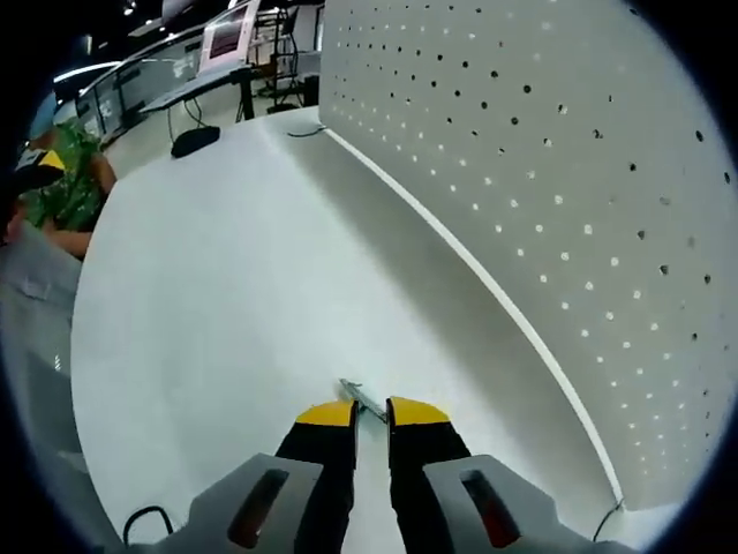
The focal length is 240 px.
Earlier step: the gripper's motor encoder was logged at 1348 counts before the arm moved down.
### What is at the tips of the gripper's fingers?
A small, thin, greyish object is at the fingertips, lying on or just above the white surface.

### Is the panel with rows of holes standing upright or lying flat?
The panel with holes is standing upright.

### distance from the spot seen at 554,173 to the point at 238,361, in centimeters? Return JSON.
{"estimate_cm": 22.9}

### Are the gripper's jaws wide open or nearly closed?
The jaws are nearly closed, with only a narrow gap between them.

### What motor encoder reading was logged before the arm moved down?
The logged encoder reading was 1348 counts.

